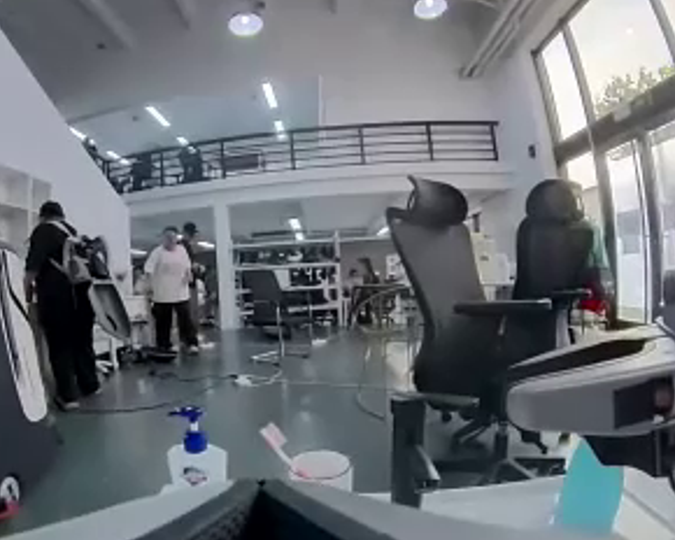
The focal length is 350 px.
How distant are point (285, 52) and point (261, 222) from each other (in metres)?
3.285

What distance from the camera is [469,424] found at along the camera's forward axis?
1.556 m

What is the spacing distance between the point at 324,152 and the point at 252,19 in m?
2.613

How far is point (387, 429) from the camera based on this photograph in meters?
1.782

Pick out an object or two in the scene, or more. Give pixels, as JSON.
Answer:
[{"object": "pink toothbrush", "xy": [273, 441]}]

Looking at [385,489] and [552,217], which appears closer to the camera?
[385,489]

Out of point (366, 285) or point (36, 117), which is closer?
point (36, 117)

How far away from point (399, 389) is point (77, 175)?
3877 mm

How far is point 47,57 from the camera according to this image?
4910 mm

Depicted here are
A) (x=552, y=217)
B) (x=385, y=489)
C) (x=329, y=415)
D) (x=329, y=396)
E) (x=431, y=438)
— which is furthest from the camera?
(x=329, y=396)

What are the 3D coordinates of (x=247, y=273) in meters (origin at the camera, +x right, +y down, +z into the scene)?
(-0.935, 0.027, 3.627)

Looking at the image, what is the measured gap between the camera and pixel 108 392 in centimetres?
226.2

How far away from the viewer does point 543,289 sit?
1.340m

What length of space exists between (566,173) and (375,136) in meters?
3.256

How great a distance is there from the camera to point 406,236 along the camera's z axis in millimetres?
1218

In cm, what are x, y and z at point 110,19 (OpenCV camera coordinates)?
(-366.9, -458.8, 473.8)

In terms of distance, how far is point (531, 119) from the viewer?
5.517 metres

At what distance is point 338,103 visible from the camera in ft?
21.287
